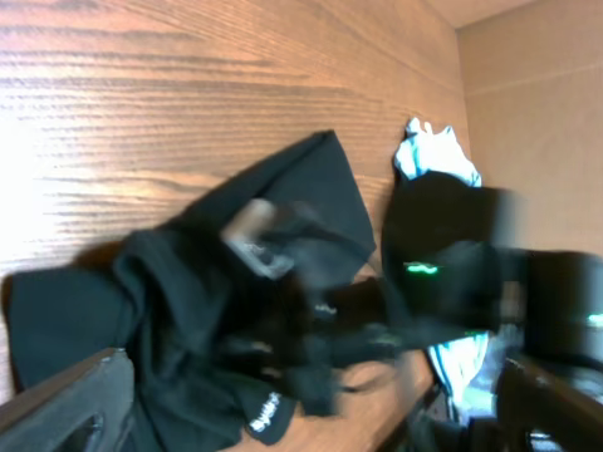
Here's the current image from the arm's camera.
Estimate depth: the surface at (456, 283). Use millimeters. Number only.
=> 215
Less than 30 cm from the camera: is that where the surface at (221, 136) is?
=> No.
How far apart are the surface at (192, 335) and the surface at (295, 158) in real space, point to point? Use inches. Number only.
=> 9.1
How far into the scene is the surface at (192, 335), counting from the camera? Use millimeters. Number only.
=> 287
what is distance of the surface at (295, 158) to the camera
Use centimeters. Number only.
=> 44.8
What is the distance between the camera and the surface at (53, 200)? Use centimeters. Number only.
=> 25.7
